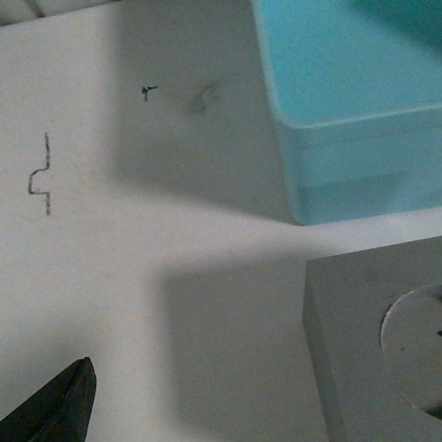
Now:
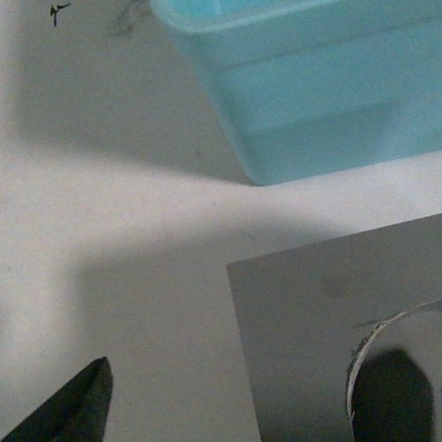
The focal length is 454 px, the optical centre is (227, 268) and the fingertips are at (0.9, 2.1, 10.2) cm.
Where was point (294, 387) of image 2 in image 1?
[348, 330]
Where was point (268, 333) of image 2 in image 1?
[331, 300]
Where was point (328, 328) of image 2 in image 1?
[368, 298]
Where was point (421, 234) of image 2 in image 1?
[422, 248]
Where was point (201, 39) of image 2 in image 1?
[298, 131]
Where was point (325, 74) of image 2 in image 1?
[364, 154]
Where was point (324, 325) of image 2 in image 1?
[366, 296]
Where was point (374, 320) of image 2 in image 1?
[395, 294]
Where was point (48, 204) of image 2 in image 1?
[138, 230]
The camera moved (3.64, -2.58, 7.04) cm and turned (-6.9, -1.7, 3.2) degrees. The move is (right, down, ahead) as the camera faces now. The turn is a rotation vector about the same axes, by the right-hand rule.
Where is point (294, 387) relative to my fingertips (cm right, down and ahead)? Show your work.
In image 1: (348, 330)
Lens distortion: small
Without the rotation = (348, 330) rotated by (6.9, 1.7, -3.2) degrees = (363, 268)
Parallax in y = 268 - 387 = -119 px
Pixels from centre = 268 - 268 = 0 px
Depth = (focal length × move down - pixels from centre × move ahead) / parallax = (454 × (-2.58) - 0 × 7.04) / (-119) = (-1171.32 - 0) / (-119) = -1171.32 / (-119) = 9.8 cm
Right of the camera = (x - centre x) × depth / focal length = (294 - 227) × 9.8 / 454 = 1.4 cm
Down from the camera = (y - centre y) × depth / focal length = (387 - 268) × 9.8 / 454 = 2.6 cm
From the fingertips = (right, down, depth) - fingertips = (1.4, 2.6, 9.8) - (0.9, 2.1, 10.2) = (0.5, 0.5, -0.4) cm
Would closing now pinch that exact spot? yes
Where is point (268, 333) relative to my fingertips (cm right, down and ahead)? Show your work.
In image 1: (331, 300)
Lens distortion: small
Without the rotation = (331, 300) rotated by (6.9, 1.7, -3.2) degrees = (345, 239)
Parallax in y = 239 - 333 = -94 px
Pixels from centre = 239 - 268 = -29 px
Depth = (focal length × move down - pixels from centre × move ahead) / parallax = (454 × (-2.58) - (-29) × 7.04) / (-94) = (-1171.32 - (-204.16)) / (-94) = -967.16 / (-94) = 10.3 cm
Right of the camera = (x - centre x) × depth / focal length = (268 - 227) × 10.3 / 454 = 0.9 cm
Down from the camera = (y - centre y) × depth / focal length = (333 - 268) × 10.3 / 454 = 1.5 cm
From the fingertips = (right, down, depth) - fingertips = (0.9, 1.5, 10.3) - (0.9, 2.1, 10.2) = (0.0, -0.6, 0.1) cm
Would closing now pinch that exact spot? yes
